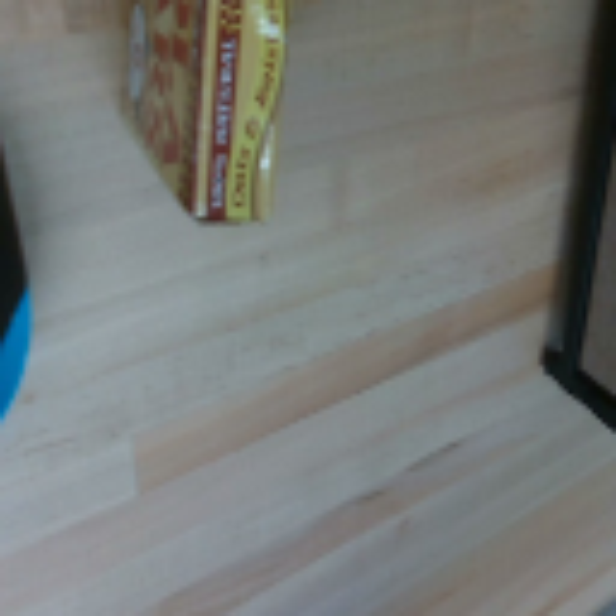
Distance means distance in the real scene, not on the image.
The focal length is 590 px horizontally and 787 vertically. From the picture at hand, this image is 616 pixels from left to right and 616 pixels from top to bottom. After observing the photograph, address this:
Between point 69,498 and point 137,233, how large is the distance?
13.6 centimetres

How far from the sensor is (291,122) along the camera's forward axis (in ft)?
1.237

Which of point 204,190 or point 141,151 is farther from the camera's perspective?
point 141,151

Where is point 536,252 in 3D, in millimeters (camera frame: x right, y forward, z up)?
(200, 525, 36)

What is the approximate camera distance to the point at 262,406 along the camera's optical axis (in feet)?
1.419

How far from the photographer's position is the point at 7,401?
0.298 meters

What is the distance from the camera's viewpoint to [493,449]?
57.6cm

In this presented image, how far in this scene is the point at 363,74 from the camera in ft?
1.290

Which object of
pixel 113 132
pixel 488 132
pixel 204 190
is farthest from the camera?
pixel 488 132

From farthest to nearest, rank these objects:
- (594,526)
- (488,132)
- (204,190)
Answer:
(594,526)
(488,132)
(204,190)

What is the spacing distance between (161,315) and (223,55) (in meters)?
0.172

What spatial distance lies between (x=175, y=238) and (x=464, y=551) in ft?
1.302

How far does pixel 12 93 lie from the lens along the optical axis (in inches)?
11.94

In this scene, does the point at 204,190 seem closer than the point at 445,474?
Yes

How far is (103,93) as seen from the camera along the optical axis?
324 millimetres

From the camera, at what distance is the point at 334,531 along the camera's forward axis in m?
0.504

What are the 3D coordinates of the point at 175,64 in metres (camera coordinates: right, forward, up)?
(-0.057, 0.257, 0.078)

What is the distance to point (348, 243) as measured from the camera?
42.7cm

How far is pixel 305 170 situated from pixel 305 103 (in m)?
0.033

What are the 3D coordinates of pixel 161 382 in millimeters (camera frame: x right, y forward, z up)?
(-96, 389, -37)

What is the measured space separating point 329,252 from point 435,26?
0.136m

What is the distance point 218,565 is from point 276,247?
0.191 meters

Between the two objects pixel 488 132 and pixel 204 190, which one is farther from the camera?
pixel 488 132
